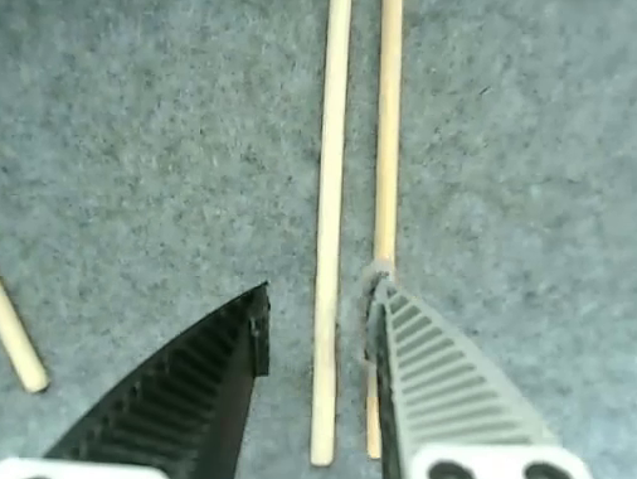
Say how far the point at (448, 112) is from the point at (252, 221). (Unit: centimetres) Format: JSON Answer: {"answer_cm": 6}
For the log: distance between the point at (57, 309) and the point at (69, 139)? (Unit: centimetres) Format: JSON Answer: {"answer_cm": 4}
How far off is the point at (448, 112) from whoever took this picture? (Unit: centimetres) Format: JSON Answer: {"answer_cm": 15}
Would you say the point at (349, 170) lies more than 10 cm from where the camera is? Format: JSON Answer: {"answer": true}
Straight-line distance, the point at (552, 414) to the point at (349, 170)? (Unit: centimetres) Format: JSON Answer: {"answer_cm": 8}
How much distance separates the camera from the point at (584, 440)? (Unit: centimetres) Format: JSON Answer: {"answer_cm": 15}
